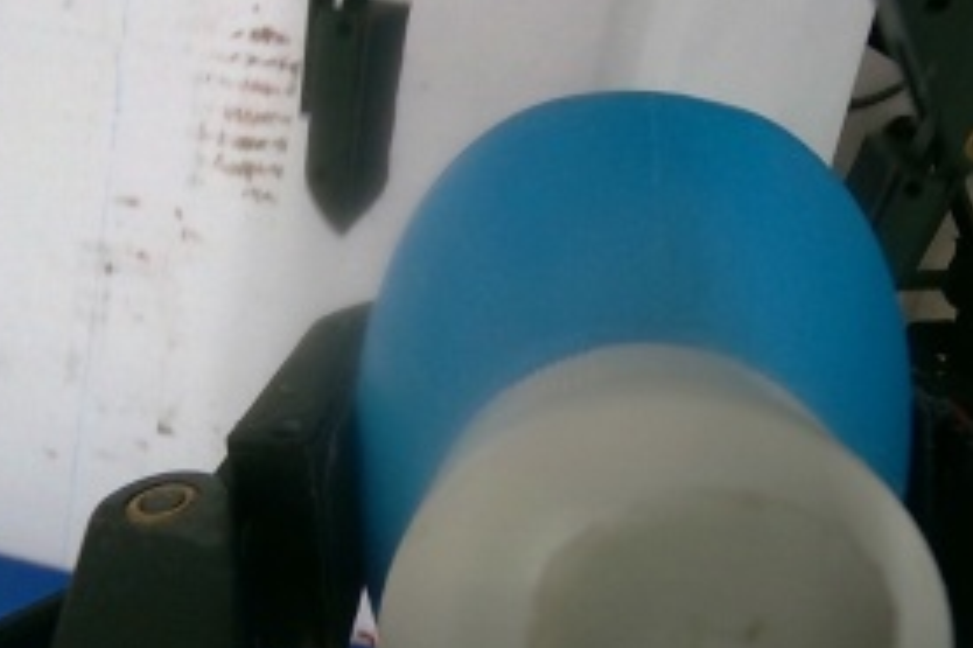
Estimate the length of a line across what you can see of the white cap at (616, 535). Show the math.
Physical span ≈ 3.7 cm
Edges: (407, 535), (918, 535)
Span in the image = 918 − 407 = 511 px
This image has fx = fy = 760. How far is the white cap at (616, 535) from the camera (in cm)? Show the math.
Distance from the camera = focal length × physical span ÷ span in the image = 760 × 3.7 ÷ 511 = 5.5 cm
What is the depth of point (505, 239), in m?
0.078
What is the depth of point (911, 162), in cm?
13.3
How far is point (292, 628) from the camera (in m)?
0.077
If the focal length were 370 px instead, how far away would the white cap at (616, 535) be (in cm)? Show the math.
Distance from the camera = focal length × physical span ÷ span in the image = 370 × 3.7 ÷ 511 = 2.7 cm
